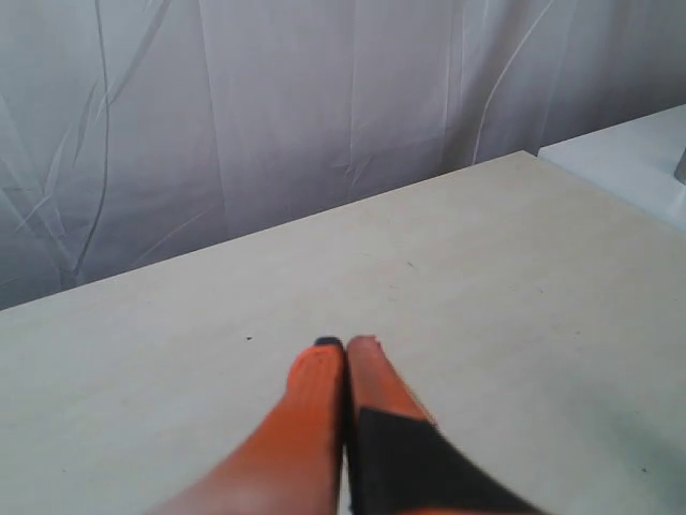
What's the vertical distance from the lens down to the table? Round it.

Approx. 47 cm

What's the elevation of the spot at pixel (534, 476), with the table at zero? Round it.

Approx. 0 cm

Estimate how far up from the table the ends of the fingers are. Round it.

Approx. 38 cm

